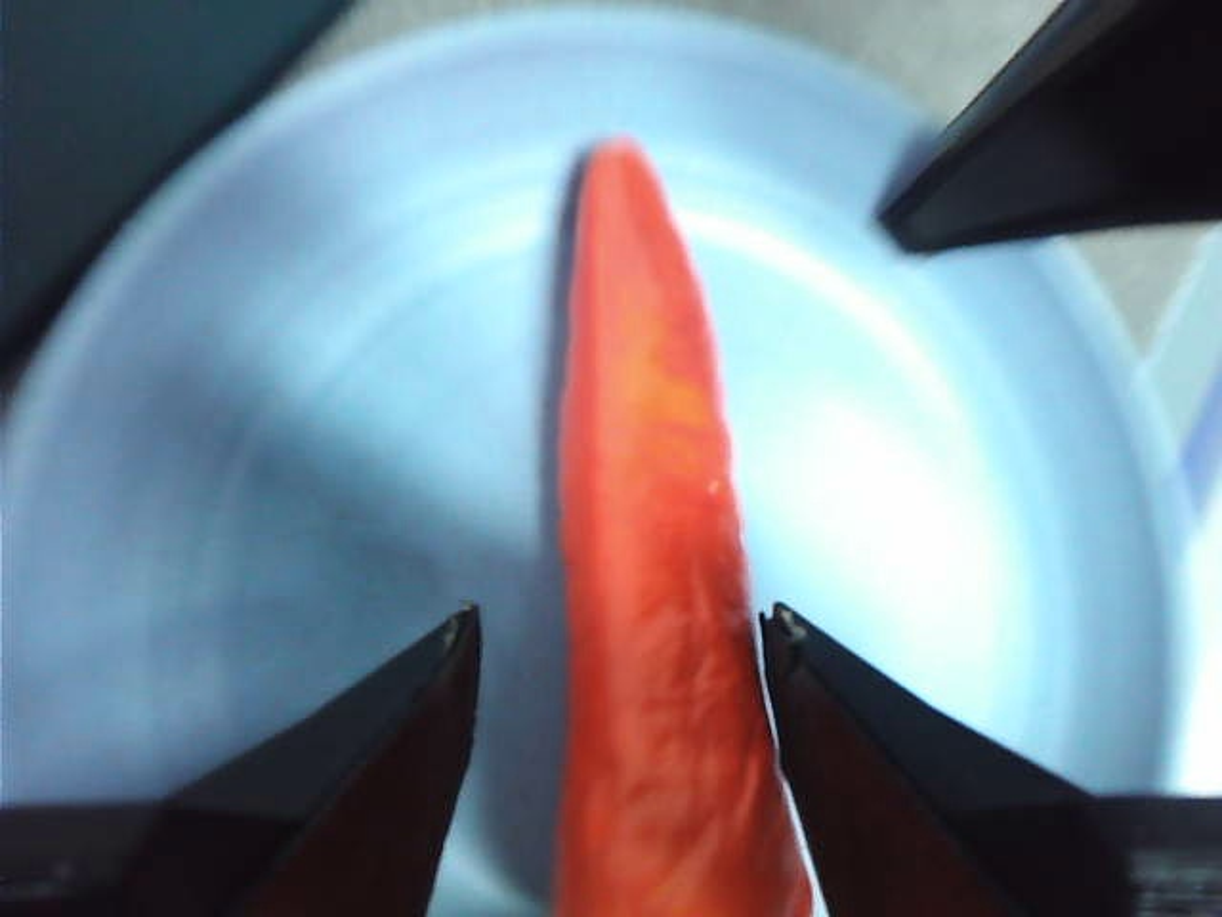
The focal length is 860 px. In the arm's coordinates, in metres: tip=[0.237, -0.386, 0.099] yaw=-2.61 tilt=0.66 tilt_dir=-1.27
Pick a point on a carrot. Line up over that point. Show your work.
Carrot: pixel (650, 480)
Where the gripper would land: (614, 640)
Error right in the picture ≈ 0.007 m
Error up in the picture ≈ 0.028 m
Picture right, in the arm's axes = (cos(yaw), sin(yaw)) = (cos(-2.61), sin(-2.61)) = (-0.862, -0.507)
Picture up, in the arm's axes = (-sin(yaw), cos(yaw)) = (0.507, -0.862)
Move = error right × picture right + error up × picture up = 0.007 × (-0.862, -0.507) + 0.028 × (0.507, -0.862) = (0.008, -0.028) m
New position = tip + move = (0.237, -0.386) + (0.008, -0.028) = (0.245, -0.414) m
Distance to move = √(0.008² + (-0.028)²) = 0.029 m
Lined up already (within 0.02 m)? 0.029 ≥ 0.02, so no
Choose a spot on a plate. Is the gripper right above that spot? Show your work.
Plate: pixel (231, 440)
Where the gripper would land: (614, 640)
Error right in the picture ≈ -0.065 m
Error up in the picture ≈ 0.034 m
Picture right, in the arm's axes = (cos(yaw), sin(yaw)) = (cos(-2.61), sin(-2.61)) = (-0.862, -0.507)
Picture up, in the arm's axes = (-sin(yaw), cos(yaw)) = (0.507, -0.862)
Move = error right × picture right + error up × picture up = -0.065 × (-0.862, -0.507) + 0.034 × (0.507, -0.862) = (0.073, 0.004) m
New position = tip + move = (0.237, -0.386) + (0.073, 0.004) = (0.310, -0.382) m
Distance to move = √(0.073² + 0.004²) = 0.073 m
Lined up (within 0.02 m)? 0.073 ≥ 0.02, so no
